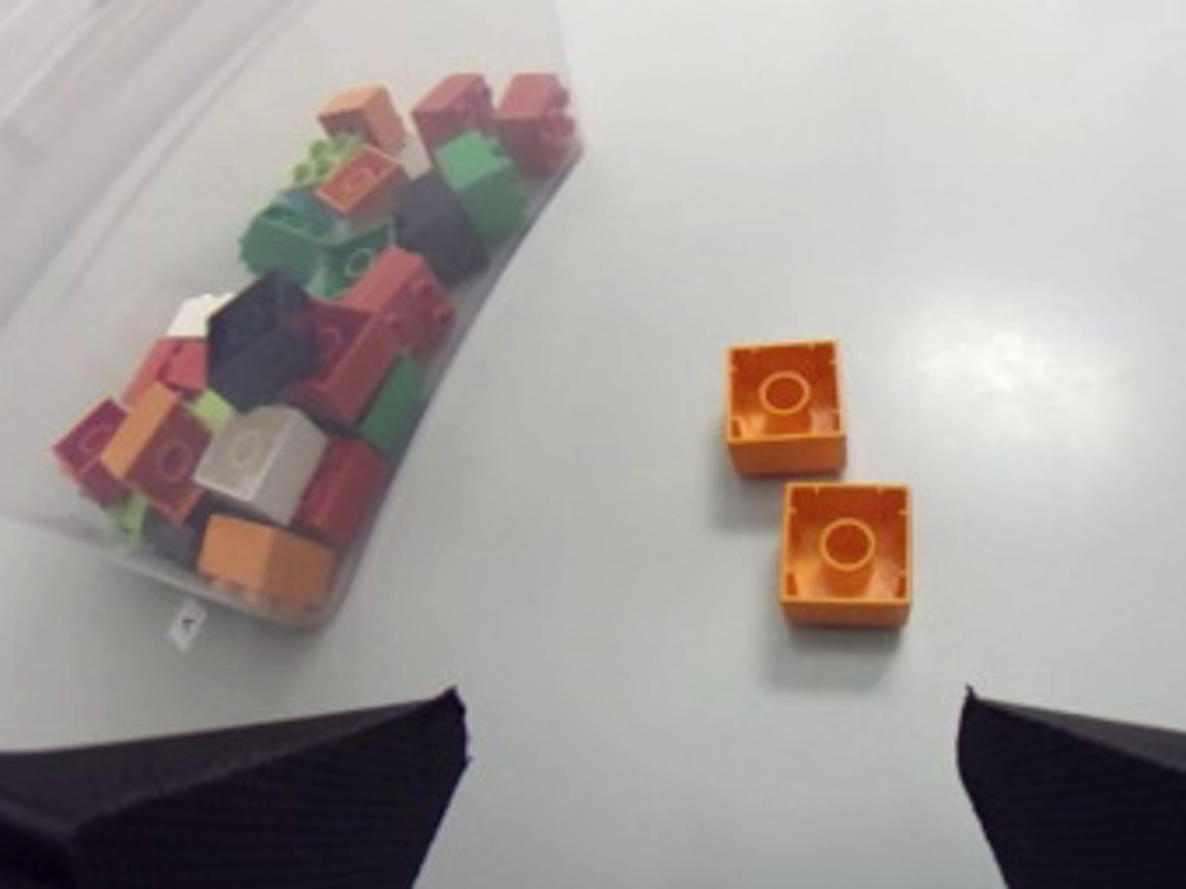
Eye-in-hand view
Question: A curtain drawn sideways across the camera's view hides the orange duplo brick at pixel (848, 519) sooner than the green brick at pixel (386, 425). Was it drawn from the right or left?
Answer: right

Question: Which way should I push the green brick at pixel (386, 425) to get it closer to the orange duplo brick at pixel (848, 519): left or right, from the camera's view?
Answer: right

